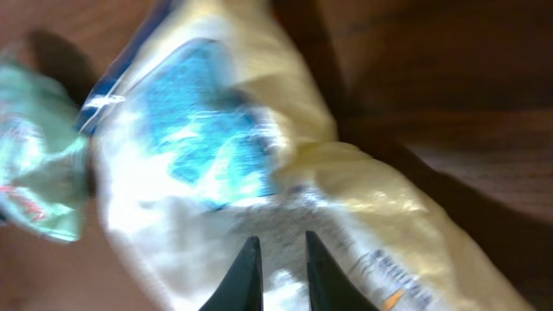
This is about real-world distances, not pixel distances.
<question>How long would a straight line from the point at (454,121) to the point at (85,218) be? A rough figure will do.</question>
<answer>10 inches</answer>
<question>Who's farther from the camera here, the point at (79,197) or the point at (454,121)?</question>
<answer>the point at (79,197)</answer>
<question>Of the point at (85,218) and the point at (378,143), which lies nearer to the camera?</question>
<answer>the point at (378,143)</answer>
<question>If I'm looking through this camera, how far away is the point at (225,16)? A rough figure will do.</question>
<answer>3 inches</answer>
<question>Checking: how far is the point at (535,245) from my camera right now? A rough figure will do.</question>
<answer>4 inches</answer>
